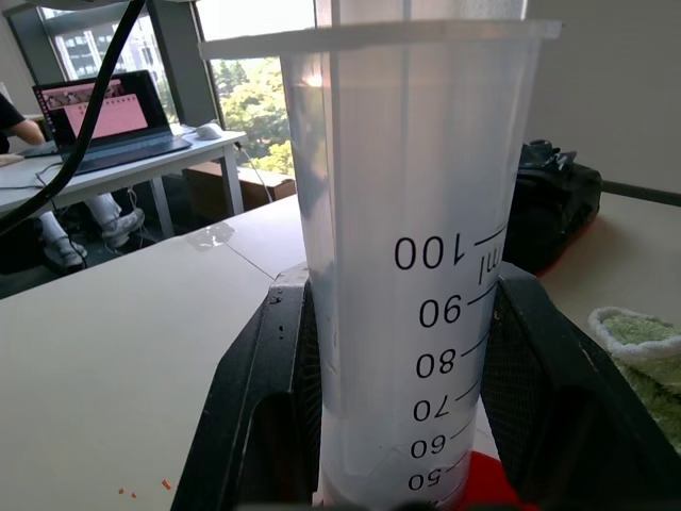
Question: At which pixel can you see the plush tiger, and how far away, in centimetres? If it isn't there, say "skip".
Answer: skip

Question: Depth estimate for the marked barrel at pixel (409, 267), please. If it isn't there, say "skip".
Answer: Close to 6.3 centimeters.

